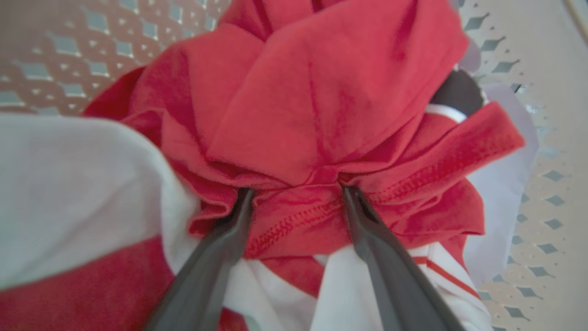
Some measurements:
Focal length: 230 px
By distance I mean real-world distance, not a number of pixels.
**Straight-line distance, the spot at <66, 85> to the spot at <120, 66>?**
1 in.

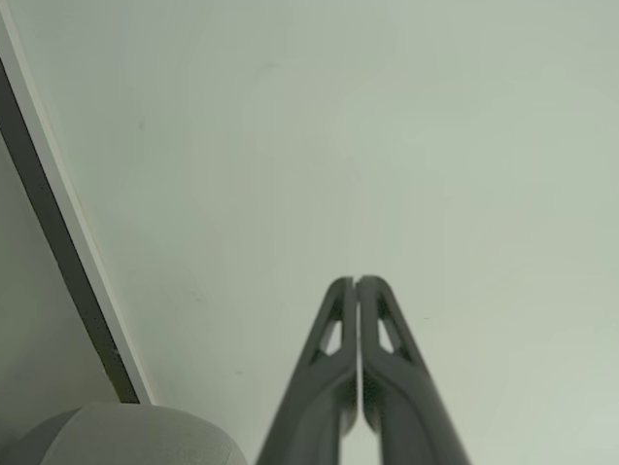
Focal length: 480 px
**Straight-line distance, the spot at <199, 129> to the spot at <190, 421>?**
16 in.

